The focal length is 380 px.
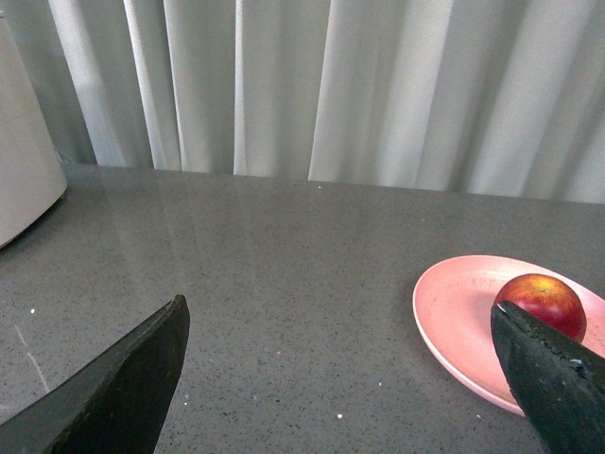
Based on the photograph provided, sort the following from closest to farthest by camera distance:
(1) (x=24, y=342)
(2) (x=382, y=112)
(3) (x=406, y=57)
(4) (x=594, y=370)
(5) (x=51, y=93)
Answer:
(4) (x=594, y=370) < (1) (x=24, y=342) < (3) (x=406, y=57) < (2) (x=382, y=112) < (5) (x=51, y=93)

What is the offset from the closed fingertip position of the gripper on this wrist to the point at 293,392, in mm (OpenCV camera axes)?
(-16, 126, 246)

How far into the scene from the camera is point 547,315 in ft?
1.142

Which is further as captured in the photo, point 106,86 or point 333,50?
point 106,86

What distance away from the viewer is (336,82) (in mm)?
629

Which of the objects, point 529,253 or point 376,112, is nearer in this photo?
point 529,253

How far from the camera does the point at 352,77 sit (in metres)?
0.629

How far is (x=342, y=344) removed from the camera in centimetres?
39.5

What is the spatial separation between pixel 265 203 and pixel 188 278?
0.745ft

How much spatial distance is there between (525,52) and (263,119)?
0.433 m

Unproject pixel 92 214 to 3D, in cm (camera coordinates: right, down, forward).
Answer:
(-35.5, -3.1, 63.4)

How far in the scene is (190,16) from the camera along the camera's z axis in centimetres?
60.6

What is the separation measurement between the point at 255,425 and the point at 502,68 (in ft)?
2.050

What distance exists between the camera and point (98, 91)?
0.700 meters

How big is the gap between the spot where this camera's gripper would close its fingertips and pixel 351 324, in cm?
33.1

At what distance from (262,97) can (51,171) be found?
1.226 feet

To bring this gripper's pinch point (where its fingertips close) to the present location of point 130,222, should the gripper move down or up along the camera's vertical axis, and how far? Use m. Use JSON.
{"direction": "up", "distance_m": 0.037}

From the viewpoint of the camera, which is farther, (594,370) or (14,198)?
(14,198)

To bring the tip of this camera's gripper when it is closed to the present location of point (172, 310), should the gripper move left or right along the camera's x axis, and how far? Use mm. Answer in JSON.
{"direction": "left", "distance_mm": 40}

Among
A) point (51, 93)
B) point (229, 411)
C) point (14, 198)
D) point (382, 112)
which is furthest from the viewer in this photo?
point (51, 93)

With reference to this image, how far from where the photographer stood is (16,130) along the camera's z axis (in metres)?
0.536

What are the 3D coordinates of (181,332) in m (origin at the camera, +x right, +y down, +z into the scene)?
(-0.031, 0.026, 0.096)

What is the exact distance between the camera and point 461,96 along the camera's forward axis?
617 millimetres

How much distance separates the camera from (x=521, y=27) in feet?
1.827

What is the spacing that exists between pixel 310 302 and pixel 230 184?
36.8 centimetres

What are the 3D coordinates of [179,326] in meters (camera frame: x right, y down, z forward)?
(-0.031, 0.024, 0.095)

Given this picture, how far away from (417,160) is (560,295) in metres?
0.384
